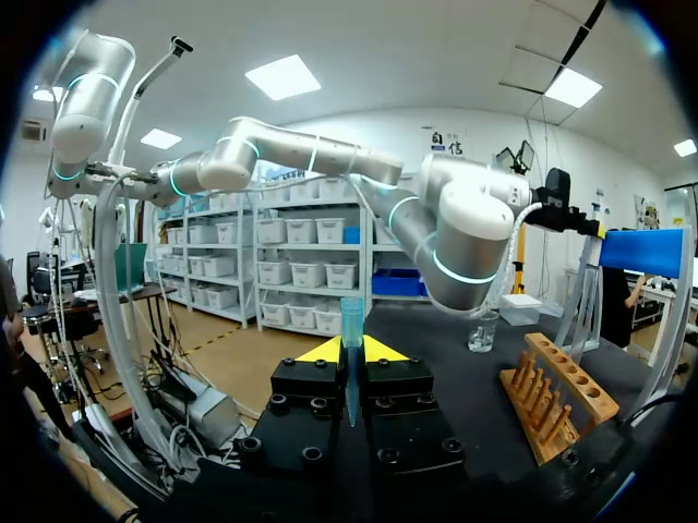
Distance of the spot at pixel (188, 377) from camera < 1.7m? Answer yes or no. Yes.
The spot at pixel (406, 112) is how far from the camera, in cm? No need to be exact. Its depth is about 233cm.
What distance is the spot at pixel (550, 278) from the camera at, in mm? It's roughly 1940mm from the lens.
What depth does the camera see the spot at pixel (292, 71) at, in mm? 1615mm from the camera.
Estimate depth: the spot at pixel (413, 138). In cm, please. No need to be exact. I'd estimate 232cm.
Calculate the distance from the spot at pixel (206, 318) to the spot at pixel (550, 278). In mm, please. ~4250mm
